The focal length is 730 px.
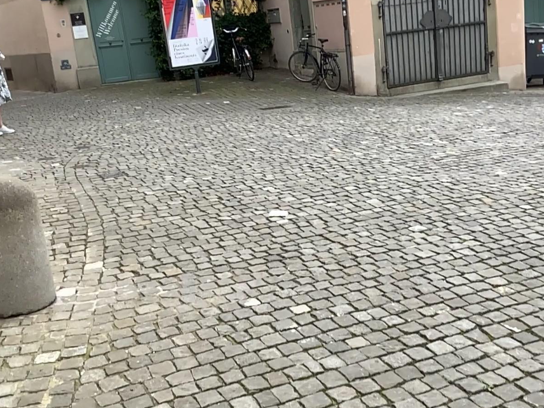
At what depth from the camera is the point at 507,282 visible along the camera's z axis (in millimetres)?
3743

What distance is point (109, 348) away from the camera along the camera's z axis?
3.31 m

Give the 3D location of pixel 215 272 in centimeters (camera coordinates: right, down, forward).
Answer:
(-32, 39, 416)

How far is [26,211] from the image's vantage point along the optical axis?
3.80 meters

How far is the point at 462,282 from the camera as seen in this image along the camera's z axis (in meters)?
3.77

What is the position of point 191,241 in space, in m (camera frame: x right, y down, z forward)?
(-0.52, 0.24, 4.72)

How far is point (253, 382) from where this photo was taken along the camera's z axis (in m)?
2.94

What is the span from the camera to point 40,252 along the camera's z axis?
3.84m

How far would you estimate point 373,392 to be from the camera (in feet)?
9.19

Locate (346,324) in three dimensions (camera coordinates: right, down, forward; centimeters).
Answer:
(35, 56, 340)

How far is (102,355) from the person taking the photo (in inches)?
128

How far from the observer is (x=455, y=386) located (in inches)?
111
